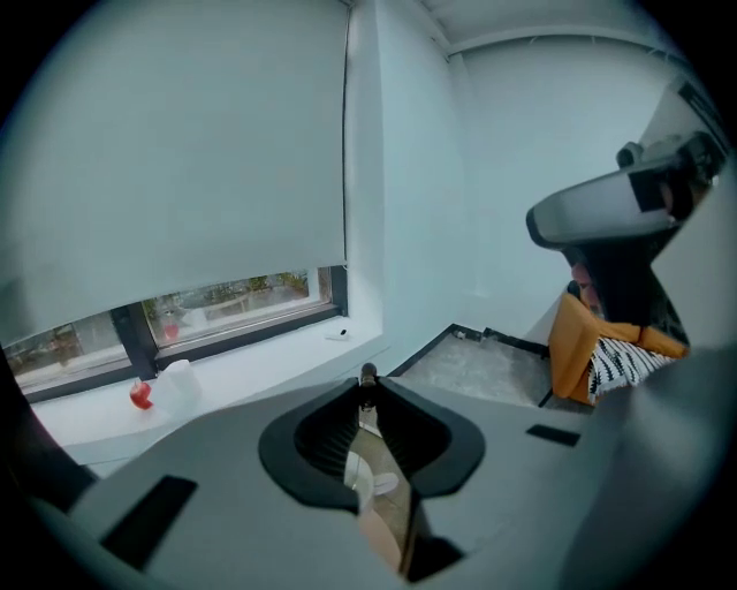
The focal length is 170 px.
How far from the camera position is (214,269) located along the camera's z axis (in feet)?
1.406

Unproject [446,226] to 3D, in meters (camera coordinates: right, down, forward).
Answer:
(0.467, -0.415, 0.967)

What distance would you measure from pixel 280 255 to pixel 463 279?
4.454 feet

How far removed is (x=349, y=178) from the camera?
0.679 metres

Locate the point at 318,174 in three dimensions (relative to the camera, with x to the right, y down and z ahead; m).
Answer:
(-0.200, -0.473, 0.591)

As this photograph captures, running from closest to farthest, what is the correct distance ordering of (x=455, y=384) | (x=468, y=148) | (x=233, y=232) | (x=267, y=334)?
(x=233, y=232) < (x=267, y=334) < (x=455, y=384) < (x=468, y=148)

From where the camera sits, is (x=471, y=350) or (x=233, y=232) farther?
(x=471, y=350)

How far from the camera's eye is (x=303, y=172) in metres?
0.549

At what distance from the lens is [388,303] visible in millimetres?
731

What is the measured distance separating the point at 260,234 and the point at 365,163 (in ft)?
1.589

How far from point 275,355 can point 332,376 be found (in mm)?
223

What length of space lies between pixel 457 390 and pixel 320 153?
134.0 centimetres

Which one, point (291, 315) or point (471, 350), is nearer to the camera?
point (291, 315)

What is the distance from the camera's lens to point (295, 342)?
2.191ft

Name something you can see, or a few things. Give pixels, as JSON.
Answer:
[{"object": "thin spoon handle", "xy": [366, 372]}]

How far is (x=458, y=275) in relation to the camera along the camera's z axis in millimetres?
1267

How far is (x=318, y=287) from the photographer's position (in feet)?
3.357

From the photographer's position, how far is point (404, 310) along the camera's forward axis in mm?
828
